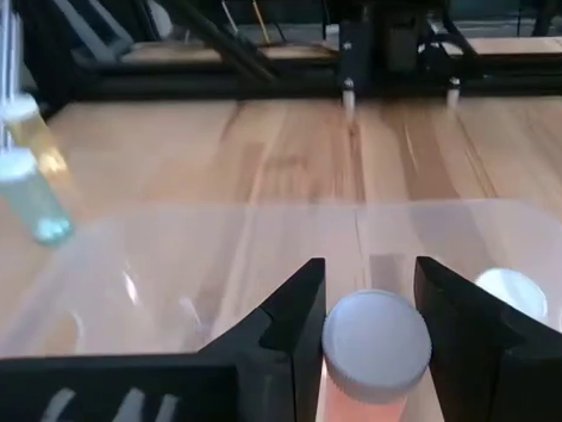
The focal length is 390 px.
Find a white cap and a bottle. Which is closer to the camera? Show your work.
White cap: pixel (376, 343), depth ≈ 8.5 cm
Bottle: pixel (17, 111), depth ≈ 28.0 cm
Compare the depths: 8.5 < 28.0
Closer: white cap
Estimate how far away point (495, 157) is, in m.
0.320
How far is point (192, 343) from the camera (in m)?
0.198
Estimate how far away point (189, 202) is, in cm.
28.5
